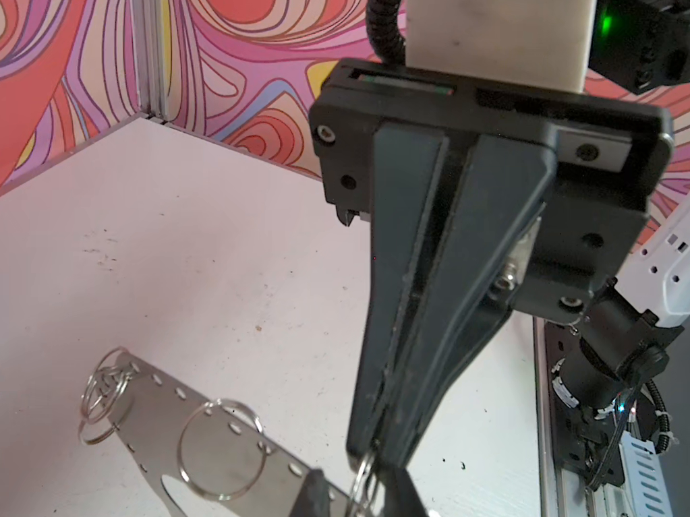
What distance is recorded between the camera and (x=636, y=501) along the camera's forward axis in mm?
445

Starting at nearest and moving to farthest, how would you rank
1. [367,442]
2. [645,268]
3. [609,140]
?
[367,442] < [609,140] < [645,268]

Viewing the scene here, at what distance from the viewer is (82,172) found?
66.2 centimetres

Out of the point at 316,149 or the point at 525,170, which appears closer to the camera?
the point at 525,170

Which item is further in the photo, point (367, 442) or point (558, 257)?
point (558, 257)

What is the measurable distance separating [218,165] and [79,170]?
19.7 centimetres

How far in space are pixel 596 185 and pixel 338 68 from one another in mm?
85

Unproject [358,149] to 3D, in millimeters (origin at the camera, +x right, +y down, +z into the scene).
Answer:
(4, -32, 142)

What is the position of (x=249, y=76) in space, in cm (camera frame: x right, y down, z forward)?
(-16.5, -29.7, 78.1)

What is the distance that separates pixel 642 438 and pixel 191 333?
0.510 m

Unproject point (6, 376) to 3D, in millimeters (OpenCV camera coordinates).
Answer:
(-309, 100, 427)

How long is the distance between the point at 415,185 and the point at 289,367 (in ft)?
1.305

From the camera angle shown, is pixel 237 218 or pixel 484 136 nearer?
pixel 484 136

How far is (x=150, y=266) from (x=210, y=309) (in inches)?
3.90

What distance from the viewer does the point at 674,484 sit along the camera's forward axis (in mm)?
469

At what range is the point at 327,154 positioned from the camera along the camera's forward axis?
0.489 ft

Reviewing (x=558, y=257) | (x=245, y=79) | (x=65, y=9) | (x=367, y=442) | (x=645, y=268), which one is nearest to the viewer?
(x=367, y=442)

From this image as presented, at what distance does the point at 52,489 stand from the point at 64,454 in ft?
0.087

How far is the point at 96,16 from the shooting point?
2.272 ft

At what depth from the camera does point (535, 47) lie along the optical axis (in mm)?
115

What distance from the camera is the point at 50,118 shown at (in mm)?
672

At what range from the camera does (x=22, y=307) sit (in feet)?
1.585

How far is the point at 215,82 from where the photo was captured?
2.656 feet
